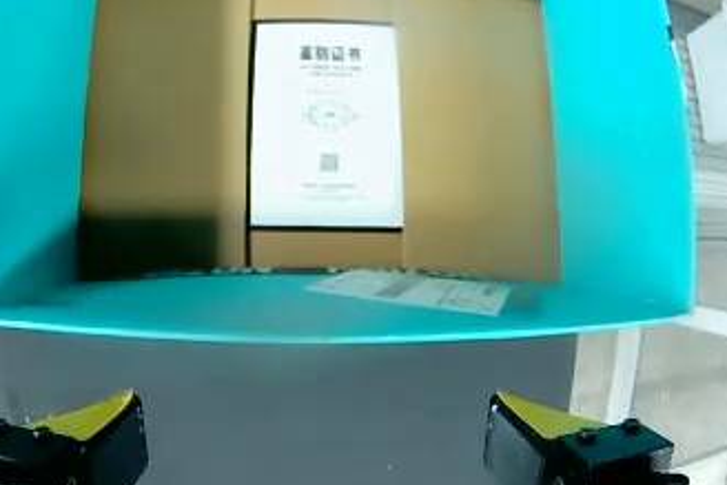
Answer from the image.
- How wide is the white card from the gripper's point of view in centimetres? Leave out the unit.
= 11.3
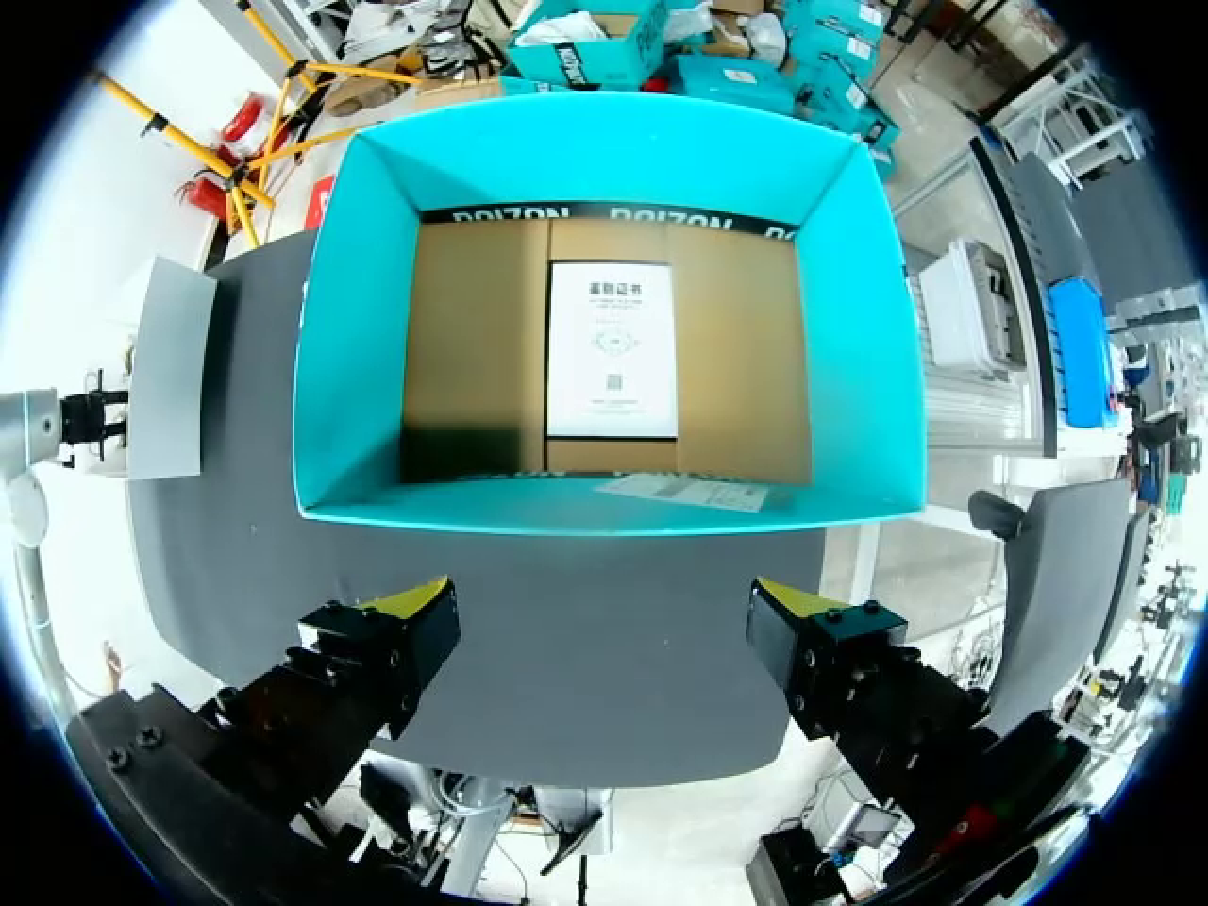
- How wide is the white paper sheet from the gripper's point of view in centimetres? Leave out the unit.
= 11.3
